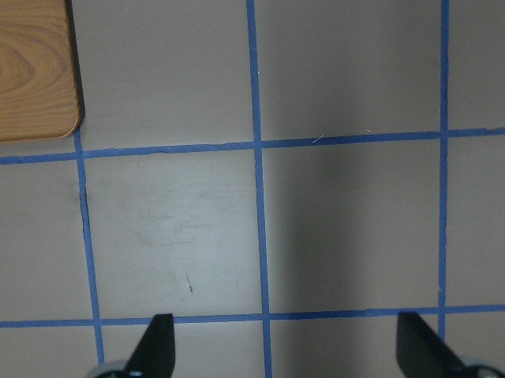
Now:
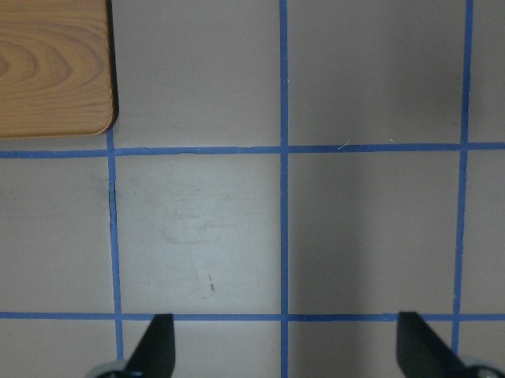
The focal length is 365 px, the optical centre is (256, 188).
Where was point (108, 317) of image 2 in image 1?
[86, 323]
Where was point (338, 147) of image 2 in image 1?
[313, 140]
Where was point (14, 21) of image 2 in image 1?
out of view
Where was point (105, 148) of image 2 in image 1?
[73, 151]
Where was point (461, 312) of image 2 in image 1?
[446, 304]
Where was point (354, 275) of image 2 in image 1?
[336, 271]
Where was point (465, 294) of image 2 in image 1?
[451, 286]
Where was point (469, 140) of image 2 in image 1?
[449, 127]
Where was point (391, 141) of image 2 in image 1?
[368, 131]
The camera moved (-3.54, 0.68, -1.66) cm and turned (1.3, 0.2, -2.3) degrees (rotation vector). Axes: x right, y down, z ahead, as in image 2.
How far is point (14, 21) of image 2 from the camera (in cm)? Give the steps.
Match in image 1: out of view, so can't triangulate
Depth by eye ≈ 49.4 cm
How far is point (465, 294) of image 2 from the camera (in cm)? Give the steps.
Match in image 1: (451, 286)
Lens distortion: small
With the camera's turn undone = (451, 286) rotated by (-1.3, -0.2, 2.3) degrees = (446, 303)
Shift in x = 446 - 465 = -19 px
Pixels from centre = 446 - 256 = 190 px
Depth = (focal length * move right - pixels from centre * move ahead) / shift = (365 * (-3.54) - 190 * (-1.66)) / (-19) = (-1292.1 - (-315.4)) / (-19) = -976.7 / (-19) = 51.4 cm
